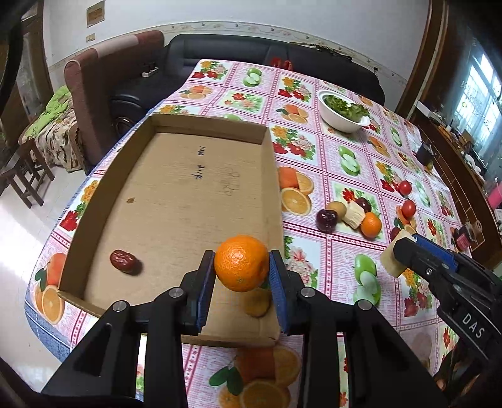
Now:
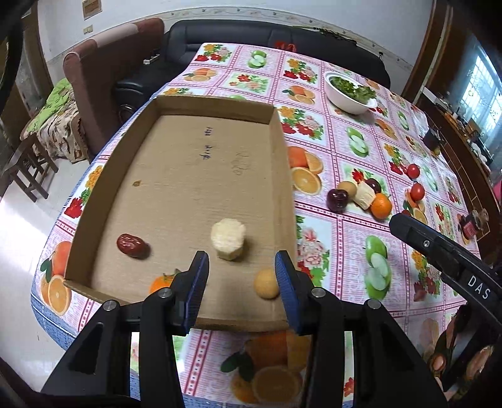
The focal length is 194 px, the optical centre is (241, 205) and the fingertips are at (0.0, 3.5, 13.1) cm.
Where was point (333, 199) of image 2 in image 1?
[322, 219]
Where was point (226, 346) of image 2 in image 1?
[214, 361]
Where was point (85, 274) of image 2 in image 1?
[79, 286]
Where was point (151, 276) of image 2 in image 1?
[143, 291]
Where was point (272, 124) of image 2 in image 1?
[265, 144]
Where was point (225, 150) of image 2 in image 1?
[217, 170]
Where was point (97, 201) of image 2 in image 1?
[92, 216]
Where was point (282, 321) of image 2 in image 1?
[269, 338]
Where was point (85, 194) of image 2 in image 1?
[80, 208]
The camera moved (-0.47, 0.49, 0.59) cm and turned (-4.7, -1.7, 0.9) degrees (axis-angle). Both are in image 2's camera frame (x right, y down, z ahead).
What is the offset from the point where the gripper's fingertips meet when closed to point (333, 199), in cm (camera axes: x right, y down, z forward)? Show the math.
Same point in image 1: (322, 219)
Lens distortion: small
Without the rotation = (322, 219) rotated by (4.7, 1.7, -0.9) degrees = (329, 202)
Disparity in x = 329 - 333 = -4 px, too small to triangulate
Estimated depth ≈ 21.3 cm
Right of the camera ≈ 11.0 cm
Down from the camera ≈ -0.8 cm
From the fingertips = (right, down, depth) - fingertips = (11.0, -0.8, 21.3) - (0.0, 3.5, 13.1) = (11.0, -4.3, 8.2) cm
Would closing now pinch that exact spot? no
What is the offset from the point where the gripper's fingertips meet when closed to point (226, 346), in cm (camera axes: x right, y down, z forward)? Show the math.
Same point in image 1: (214, 361)
Lens distortion: too large to triangulate
Estimated depth ≈ 13.6 cm
Right of the camera ≈ -1.3 cm
Down from the camera ≈ 12.3 cm
From the fingertips = (right, down, depth) - fingertips = (-1.3, 12.3, 13.6) - (0.0, 3.5, 13.1) = (-1.3, 8.8, 0.5) cm
Would closing now pinch that exact spot? no
